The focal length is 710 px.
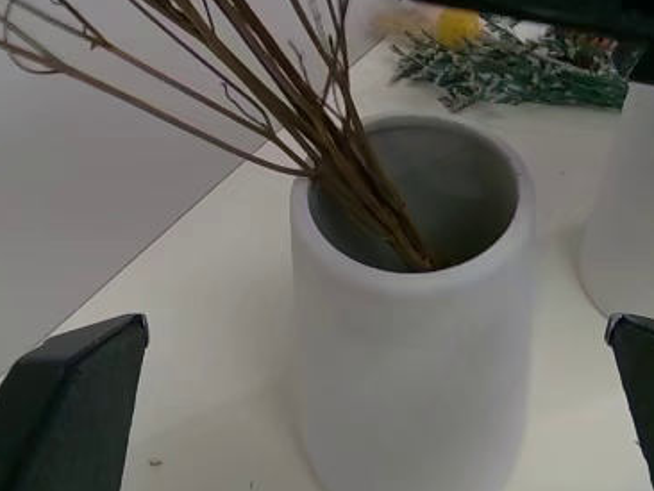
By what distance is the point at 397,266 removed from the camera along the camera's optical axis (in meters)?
0.181

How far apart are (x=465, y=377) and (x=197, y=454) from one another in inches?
5.47

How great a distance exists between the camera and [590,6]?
72 millimetres

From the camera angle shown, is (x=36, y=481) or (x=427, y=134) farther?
(x=427, y=134)

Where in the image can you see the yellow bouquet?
[274,66]

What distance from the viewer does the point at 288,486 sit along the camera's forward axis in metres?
0.266

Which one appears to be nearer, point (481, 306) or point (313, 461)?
point (481, 306)

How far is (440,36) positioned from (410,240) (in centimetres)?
24.1

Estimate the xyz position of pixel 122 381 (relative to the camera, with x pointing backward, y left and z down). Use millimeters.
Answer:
(-91, 27, 18)

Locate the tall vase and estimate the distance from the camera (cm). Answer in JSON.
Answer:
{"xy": [413, 336], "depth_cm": 16.3}

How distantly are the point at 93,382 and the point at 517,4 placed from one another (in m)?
0.061

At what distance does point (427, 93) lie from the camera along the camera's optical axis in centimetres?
39.2

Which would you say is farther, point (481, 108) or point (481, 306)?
point (481, 108)

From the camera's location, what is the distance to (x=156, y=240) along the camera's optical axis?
1.135ft

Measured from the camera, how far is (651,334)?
0.091 metres

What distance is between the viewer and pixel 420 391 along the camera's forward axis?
180 millimetres

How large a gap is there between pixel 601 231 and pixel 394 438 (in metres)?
0.130

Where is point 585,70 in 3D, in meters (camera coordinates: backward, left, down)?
(-0.366, -0.132, -0.089)

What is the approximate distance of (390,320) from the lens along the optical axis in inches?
6.28
